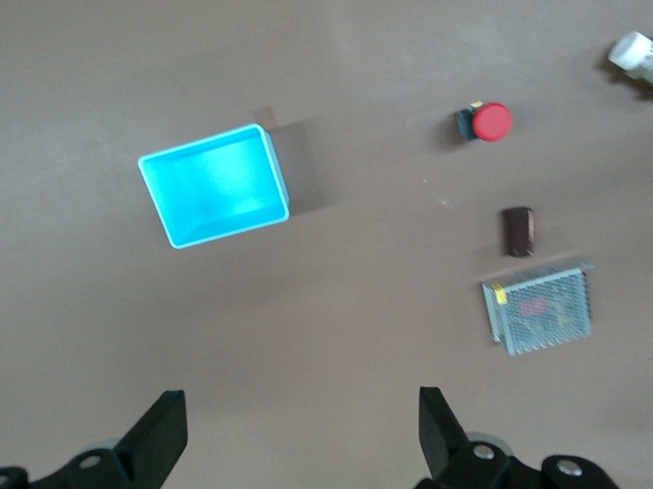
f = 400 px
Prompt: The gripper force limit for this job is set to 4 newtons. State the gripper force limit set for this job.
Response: The gripper force limit is 4 newtons.

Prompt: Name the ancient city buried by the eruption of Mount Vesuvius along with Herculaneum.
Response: Pompeii

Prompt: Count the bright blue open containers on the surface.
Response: One

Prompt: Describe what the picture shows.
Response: A plain grey-brown surface holds a bright blue open bin, a red-topped object, a small dark object, a light blue mesh-like basket and a white-capped container, with two black gripper fingers in the foreground.

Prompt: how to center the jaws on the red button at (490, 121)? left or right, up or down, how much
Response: right 17.6 cm, up 17.2 cm

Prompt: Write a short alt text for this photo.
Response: Overhead view of a bright blue bin and several small objects on a plain surface, with black gripper fingers at the bottom edge.

